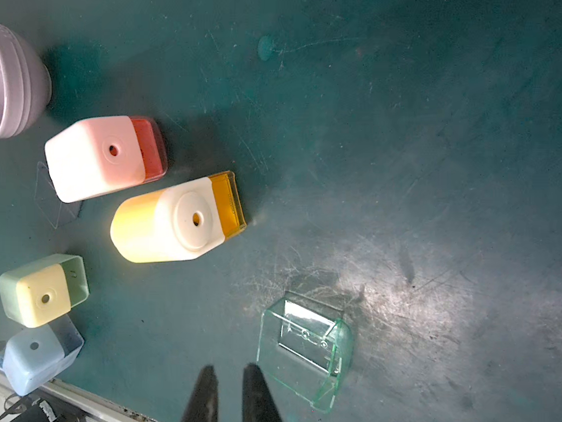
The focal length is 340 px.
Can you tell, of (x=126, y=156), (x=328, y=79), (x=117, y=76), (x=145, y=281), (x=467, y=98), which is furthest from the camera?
(x=145, y=281)

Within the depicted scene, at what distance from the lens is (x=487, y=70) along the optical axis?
0.20 metres

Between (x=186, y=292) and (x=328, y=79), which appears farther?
(x=186, y=292)

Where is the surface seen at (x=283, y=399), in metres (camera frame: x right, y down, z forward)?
(-0.001, 0.148, 0.296)

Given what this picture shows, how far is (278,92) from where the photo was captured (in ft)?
0.80

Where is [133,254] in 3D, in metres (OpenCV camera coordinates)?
(-0.106, 0.029, 0.226)

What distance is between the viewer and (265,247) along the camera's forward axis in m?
0.27

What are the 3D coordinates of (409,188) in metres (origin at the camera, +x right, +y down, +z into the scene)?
(0.076, -0.013, 0.224)

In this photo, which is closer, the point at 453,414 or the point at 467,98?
the point at 467,98

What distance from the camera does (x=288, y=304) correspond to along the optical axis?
10.83 inches

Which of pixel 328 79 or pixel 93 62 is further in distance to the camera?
pixel 93 62

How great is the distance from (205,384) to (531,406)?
0.22 metres

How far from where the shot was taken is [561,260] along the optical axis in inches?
8.02

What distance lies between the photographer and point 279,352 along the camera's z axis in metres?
0.29

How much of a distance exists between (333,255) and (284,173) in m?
0.07

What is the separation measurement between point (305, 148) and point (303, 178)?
0.02m

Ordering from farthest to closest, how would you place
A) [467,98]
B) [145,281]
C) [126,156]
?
[145,281], [126,156], [467,98]

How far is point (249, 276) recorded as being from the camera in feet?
0.94

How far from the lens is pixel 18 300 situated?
1.060 feet

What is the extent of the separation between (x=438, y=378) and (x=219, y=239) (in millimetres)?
163

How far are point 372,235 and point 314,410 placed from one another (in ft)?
0.48

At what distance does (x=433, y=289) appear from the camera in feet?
0.76

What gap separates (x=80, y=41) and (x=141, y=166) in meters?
0.17
